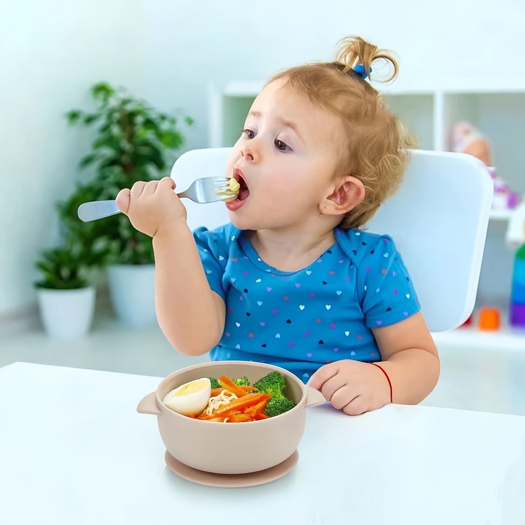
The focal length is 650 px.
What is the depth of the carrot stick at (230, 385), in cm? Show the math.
Opposite edges: (219, 377), (243, 395)
True size: about 2.8 cm
Apparent size = sqrt((243 - 219)^2 + (395 - 377)^2) = 30 px
Distance from the camera = focal length * true size / apparent size = 650 * 2.8 / 30 = 60.7 cm
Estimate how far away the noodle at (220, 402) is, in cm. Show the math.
Opposite edges: (203, 414), (235, 394)
True size: about 3.3 cm
Apparent size = sqrt((235 - 203)^2 + (414 - 394)^2) = 38 px
Distance from the camera = focal length * true size / apparent size = 650 * 3.3 / 38 = 56.4 cm
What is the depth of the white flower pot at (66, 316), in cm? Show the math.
Opposite edges: (37, 299), (95, 299)
True size: about 25.1 cm
Apparent size = 95 - 37 = 58 px
Distance from the camera = focal length * true size / apparent size = 650 * 25.1 / 58 = 281.3 cm
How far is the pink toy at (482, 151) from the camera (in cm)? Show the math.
Opposite edges: (455, 124), (514, 207)
True size: about 44.9 cm
Apparent size = sqrt((514 - 455)^2 + (207 - 124)^2) = 102 px
Distance from the camera = focal length * true size / apparent size = 650 * 44.9 / 102 = 286.1 cm
